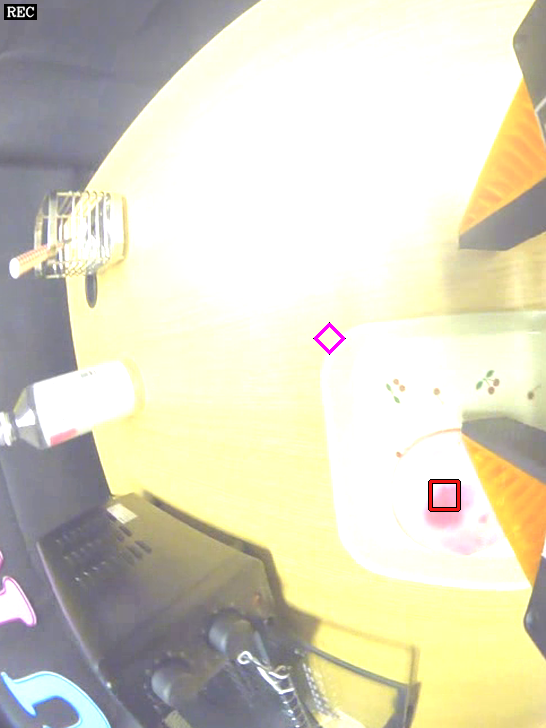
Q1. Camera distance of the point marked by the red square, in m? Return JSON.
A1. {"answer_m": 0.176}

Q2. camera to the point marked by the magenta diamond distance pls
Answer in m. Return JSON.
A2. {"answer_m": 0.209}

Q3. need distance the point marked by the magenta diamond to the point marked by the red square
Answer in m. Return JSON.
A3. {"answer_m": 0.119}

